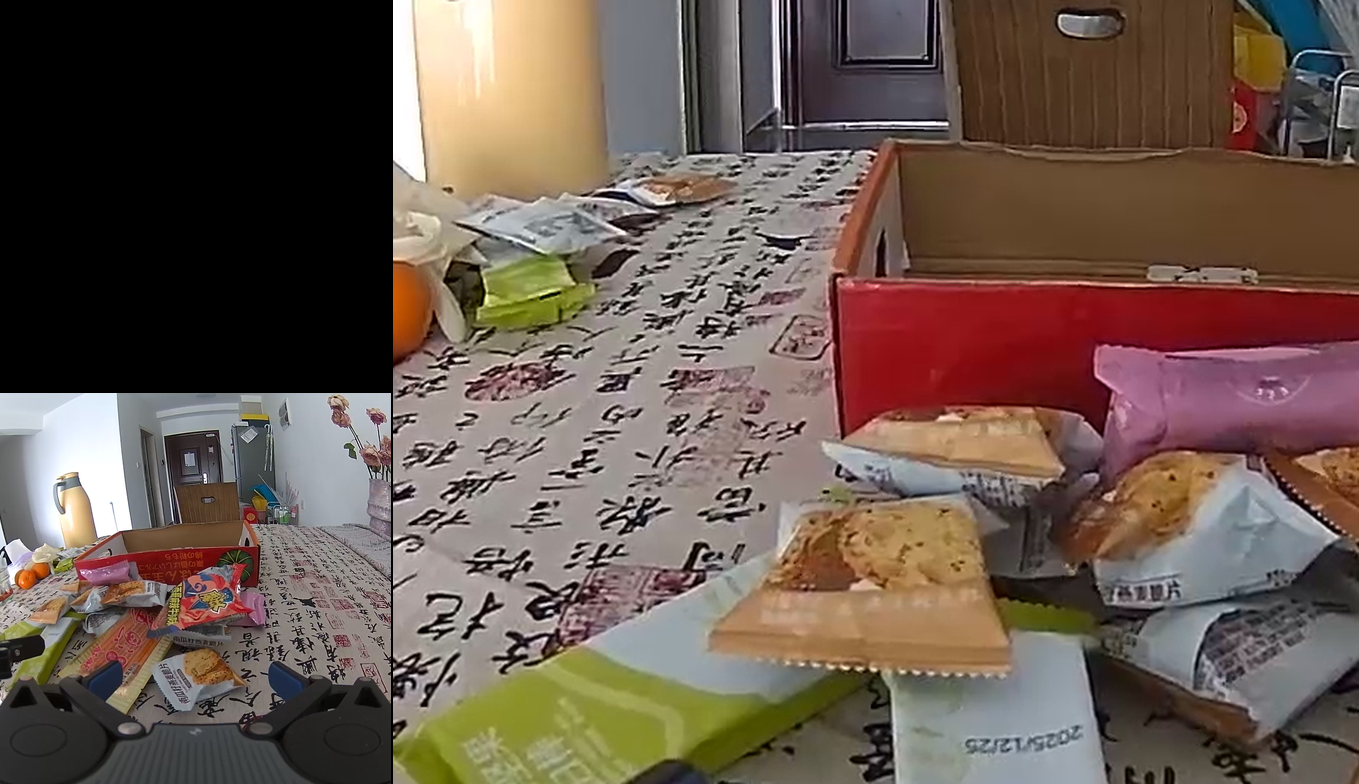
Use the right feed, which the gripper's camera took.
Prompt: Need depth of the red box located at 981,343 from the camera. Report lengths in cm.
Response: about 34.8 cm

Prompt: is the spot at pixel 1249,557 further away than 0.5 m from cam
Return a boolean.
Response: false

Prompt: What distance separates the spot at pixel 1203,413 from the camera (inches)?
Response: about 10.4 in

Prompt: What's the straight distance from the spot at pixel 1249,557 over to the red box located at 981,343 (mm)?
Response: about 130 mm

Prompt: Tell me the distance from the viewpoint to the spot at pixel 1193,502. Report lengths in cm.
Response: about 25.0 cm

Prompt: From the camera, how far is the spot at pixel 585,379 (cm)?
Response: about 47.0 cm

